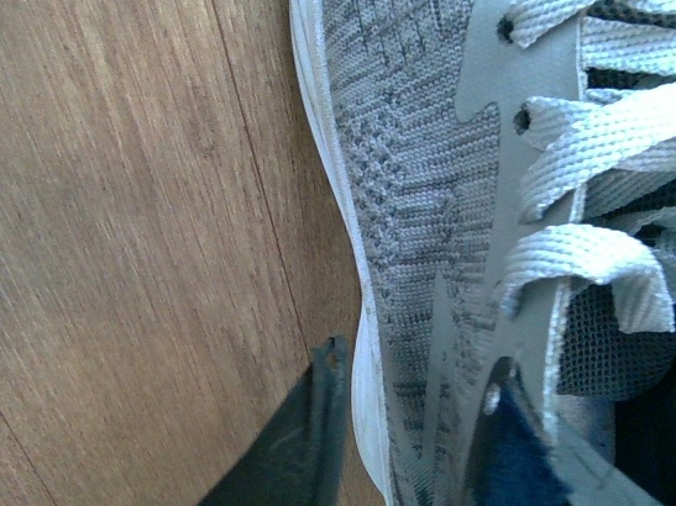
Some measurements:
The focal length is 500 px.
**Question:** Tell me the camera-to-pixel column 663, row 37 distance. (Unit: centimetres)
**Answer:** 7.2 cm.

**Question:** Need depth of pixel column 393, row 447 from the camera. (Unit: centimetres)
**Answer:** 11.3 cm.

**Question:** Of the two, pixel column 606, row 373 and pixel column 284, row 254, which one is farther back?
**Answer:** Pixel column 284, row 254.

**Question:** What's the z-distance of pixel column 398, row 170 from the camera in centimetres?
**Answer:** 9.7 cm.

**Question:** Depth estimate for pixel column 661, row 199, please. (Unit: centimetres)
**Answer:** 8.4 cm.

